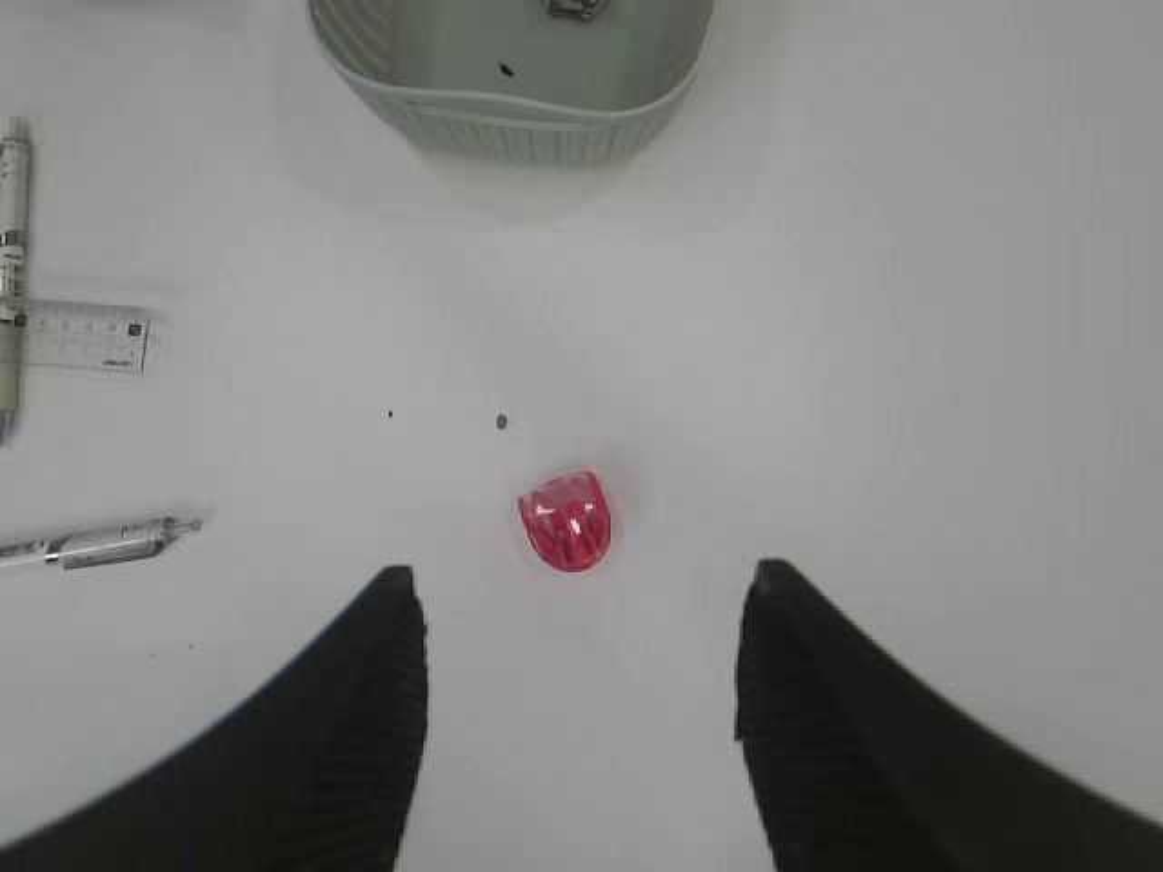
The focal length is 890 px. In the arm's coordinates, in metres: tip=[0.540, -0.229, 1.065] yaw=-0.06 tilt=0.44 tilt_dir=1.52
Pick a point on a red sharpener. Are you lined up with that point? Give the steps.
Red sharpener: at (566, 520)
Going straight down, the gripper lands at: (567, 468)
Error right in the picture ≈ -0.001 m
Error up in the picture ≈ -0.022 m
Picture right, in the arm's axes = (cos(yaw), sin(yaw)) = (cos(-0.06), sin(-0.06)) = (0.998, -0.060)
Picture up, in the arm's axes = (-sin(yaw), cos(yaw)) = (0.060, 0.998)
Move = error right · picture right + error up · picture up = -0.001 · (0.998, -0.060) + (-0.022) · (0.060, 0.998) = (-0.002, -0.022) m
New position = tip + move = (0.540, -0.229) + (-0.002, -0.022) = (0.538, -0.251) m
Length of the move = √((-0.002)² + (-0.022)²) = 0.022 m
Lined up (within 0.02 m)? 0.022 ≥ 0.02, so no
